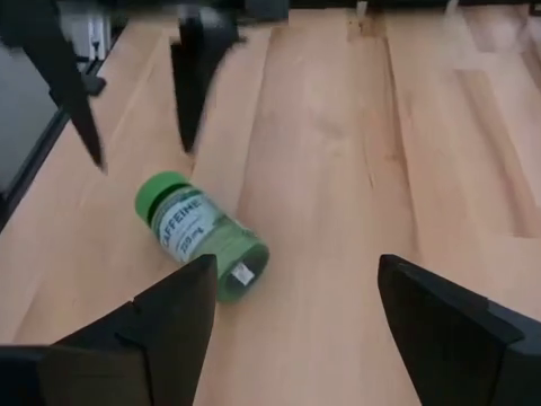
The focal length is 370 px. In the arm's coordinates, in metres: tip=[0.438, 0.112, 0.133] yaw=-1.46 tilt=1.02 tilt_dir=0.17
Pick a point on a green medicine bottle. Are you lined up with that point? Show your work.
Green medicine bottle: pixel (200, 232)
Going straight down, the gripper lands at: (305, 378)
Error right in the picture ≈ -0.062 m
Error up in the picture ≈ 0.075 m
Picture right, in the arm's axes = (cos(yaw), sin(yaw)) = (cos(-1.46), sin(-1.46)) = (0.111, -0.994)
Picture up, in the arm's axes = (-sin(yaw), cos(yaw)) = (0.994, 0.111)
Move = error right · picture right + error up · picture up = -0.062 · (0.111, -0.994) + 0.075 · (0.994, 0.111) = (0.068, 0.070) m
New position = tip + move = (0.438, 0.112) + (0.068, 0.070) = (0.506, 0.182) m
Distance to move = √(0.068² + 0.070²) = 0.098 m
Lined up (within 0.02 m)? 0.098 ≥ 0.02, so no
